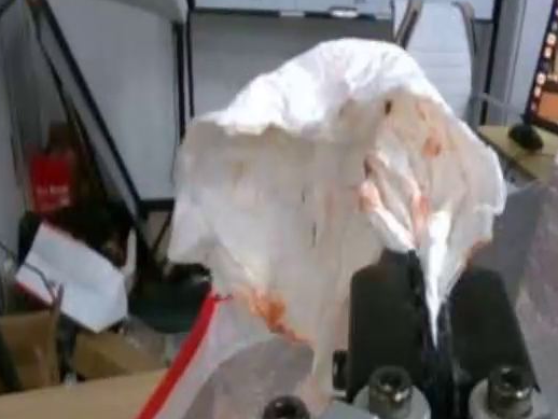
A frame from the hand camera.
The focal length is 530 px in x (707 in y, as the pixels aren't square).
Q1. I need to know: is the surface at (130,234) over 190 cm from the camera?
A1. Yes.

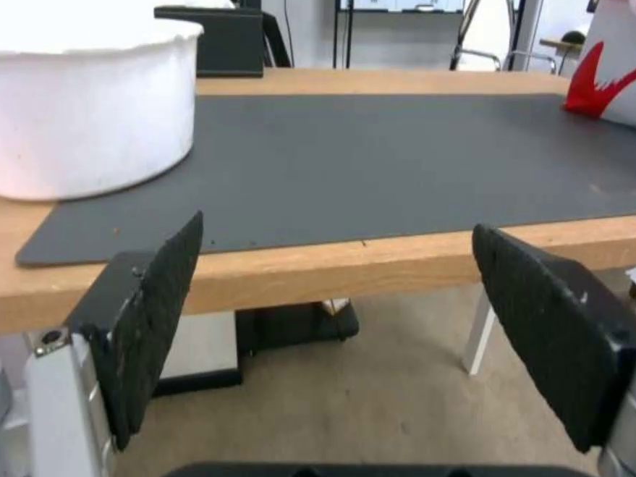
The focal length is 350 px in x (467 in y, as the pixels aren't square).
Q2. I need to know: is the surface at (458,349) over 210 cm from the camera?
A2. No.

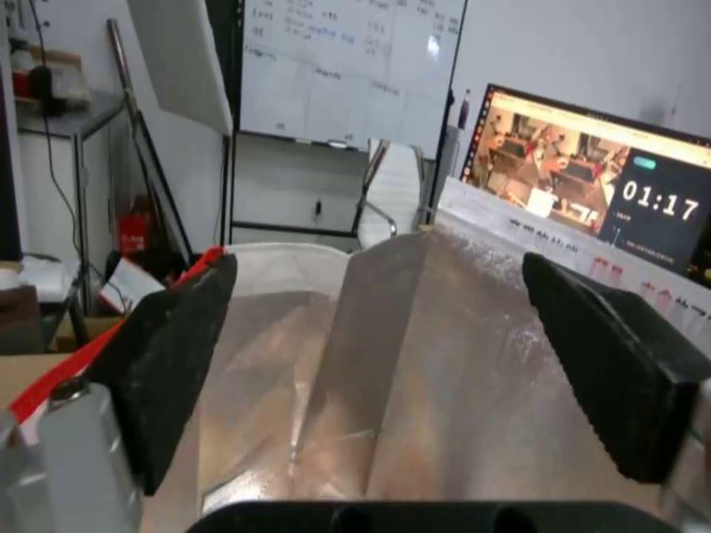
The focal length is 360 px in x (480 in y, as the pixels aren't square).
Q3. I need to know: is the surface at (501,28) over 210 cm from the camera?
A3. Yes.

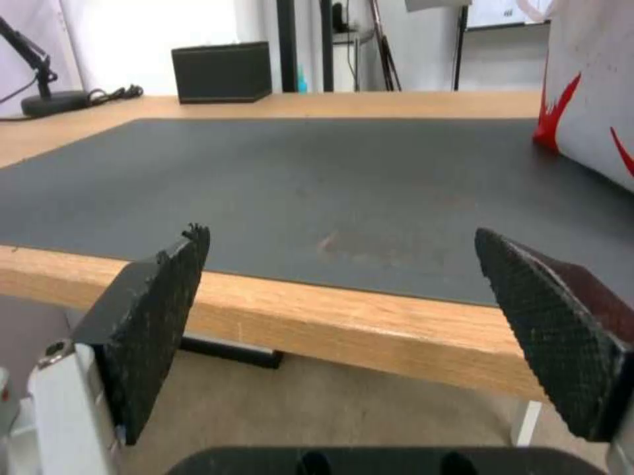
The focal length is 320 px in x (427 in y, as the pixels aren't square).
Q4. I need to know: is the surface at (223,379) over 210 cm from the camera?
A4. No.

